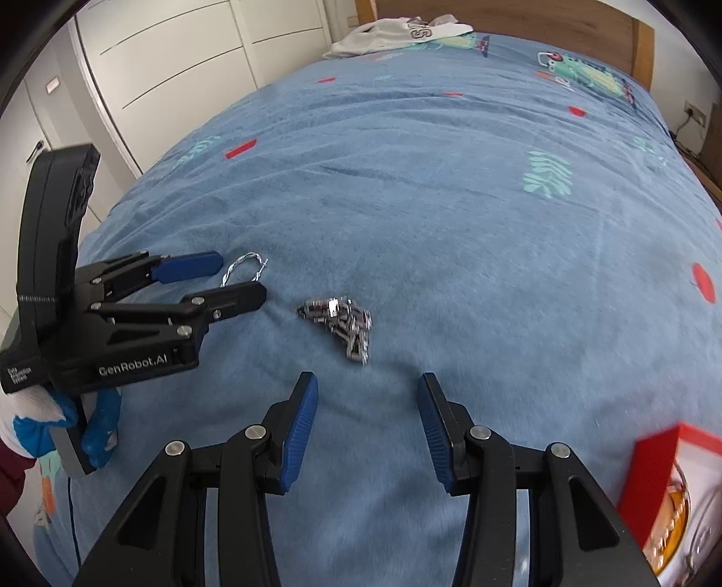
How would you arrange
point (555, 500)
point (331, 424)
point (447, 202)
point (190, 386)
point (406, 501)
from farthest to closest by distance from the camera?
point (447, 202)
point (190, 386)
point (331, 424)
point (406, 501)
point (555, 500)

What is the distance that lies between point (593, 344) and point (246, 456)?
0.160m

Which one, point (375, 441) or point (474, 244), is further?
point (474, 244)

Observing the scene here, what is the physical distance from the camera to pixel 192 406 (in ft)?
0.420

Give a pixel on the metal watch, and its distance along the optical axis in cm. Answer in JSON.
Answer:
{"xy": [339, 319], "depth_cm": 13.6}

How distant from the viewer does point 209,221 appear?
0.211 meters

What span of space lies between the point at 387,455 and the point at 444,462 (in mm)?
39

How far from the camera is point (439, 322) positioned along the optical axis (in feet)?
0.430

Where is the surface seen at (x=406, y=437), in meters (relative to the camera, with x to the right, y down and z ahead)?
(0.016, 0.054, 0.106)

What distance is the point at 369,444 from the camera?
10.7cm

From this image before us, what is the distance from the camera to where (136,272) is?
137 millimetres

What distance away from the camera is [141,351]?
0.080 metres

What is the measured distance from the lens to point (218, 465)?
0.063 meters

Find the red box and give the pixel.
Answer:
(654,478)

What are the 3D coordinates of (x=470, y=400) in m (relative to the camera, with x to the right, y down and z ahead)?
(0.044, 0.040, 0.109)

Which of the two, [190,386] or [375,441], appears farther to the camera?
[190,386]

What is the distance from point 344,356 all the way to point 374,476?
57 mm

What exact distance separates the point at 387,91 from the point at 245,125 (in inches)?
9.57

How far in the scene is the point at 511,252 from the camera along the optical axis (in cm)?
14.7
